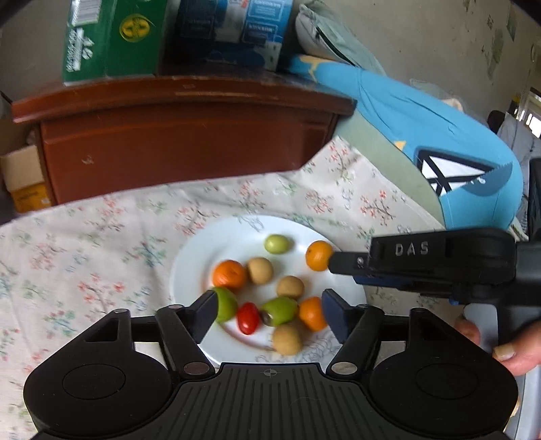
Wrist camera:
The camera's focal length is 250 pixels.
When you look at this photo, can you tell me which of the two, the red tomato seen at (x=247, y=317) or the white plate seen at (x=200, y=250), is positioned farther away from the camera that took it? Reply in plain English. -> That would be the white plate.
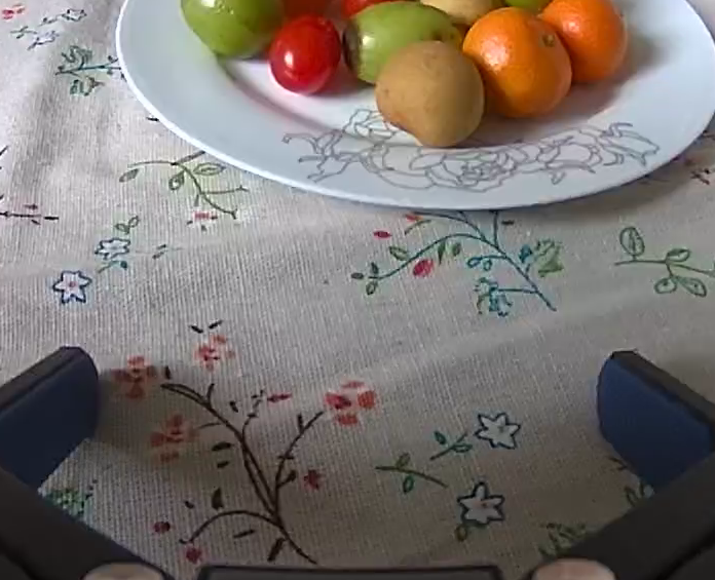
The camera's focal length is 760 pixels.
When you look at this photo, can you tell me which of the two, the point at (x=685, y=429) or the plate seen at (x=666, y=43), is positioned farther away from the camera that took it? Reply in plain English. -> That would be the plate seen at (x=666, y=43).
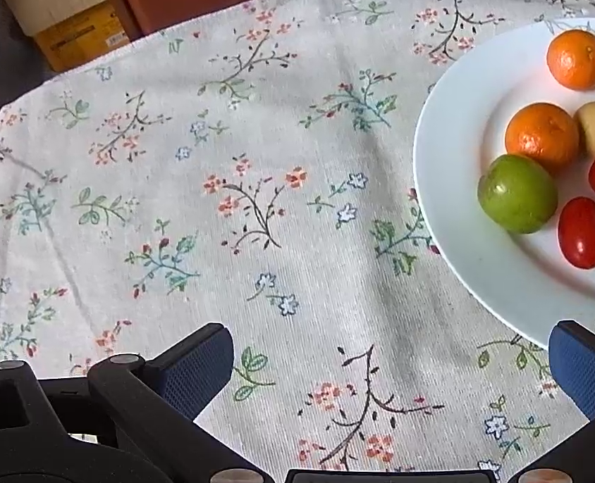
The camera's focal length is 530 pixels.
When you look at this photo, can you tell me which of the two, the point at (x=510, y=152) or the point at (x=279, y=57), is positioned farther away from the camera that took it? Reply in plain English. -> That would be the point at (x=279, y=57).
